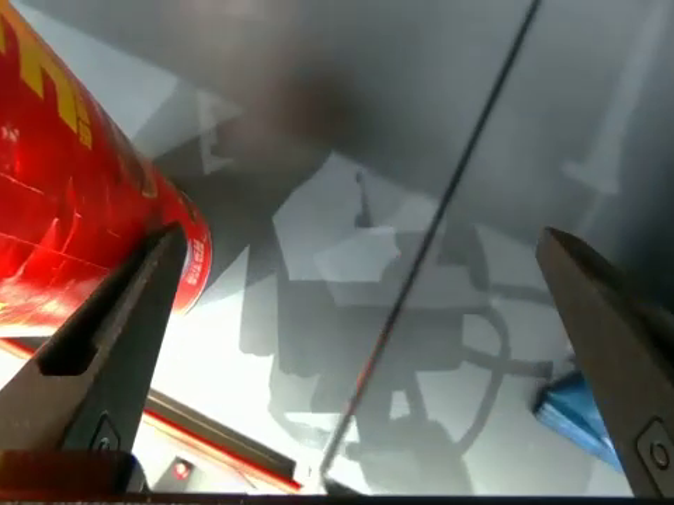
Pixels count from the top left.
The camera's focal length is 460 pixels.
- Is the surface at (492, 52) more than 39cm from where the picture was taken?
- Nope.
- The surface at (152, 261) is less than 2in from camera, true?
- Nope.
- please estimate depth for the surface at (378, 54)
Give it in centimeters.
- Approximately 22.9cm.
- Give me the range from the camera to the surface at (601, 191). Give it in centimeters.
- It's about 21.8cm away.
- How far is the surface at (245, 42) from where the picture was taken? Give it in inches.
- 8.9in.
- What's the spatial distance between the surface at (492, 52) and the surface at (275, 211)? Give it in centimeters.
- Close to 13.6cm.
